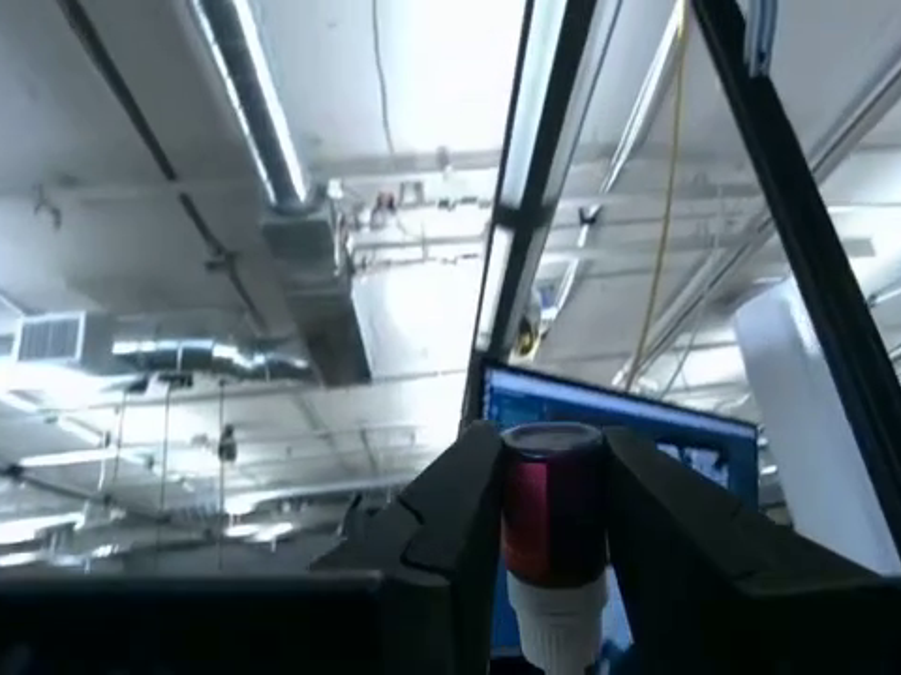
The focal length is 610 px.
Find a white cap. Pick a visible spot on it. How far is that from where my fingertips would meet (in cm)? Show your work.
Where the fingertips would meet: at (551, 449), depth: about 11.0 cm
White cap: at (558, 612), depth: about 10.1 cm
Ahead = object depth - fingertip depth = 10.1 - 11.0 = -0.9 cm
Right of the fingertips: about 0.0 cm
Down from the fingertips: about 2.6 cm
Total distance = sqrt(ahead^2 + right^2 + down^2) = sqrt((-0.9)^2 + 0.0^2 + 2.6^2) = 2.8 cm
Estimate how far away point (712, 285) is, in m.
4.003
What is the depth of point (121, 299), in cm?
328.8
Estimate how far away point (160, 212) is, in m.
2.770
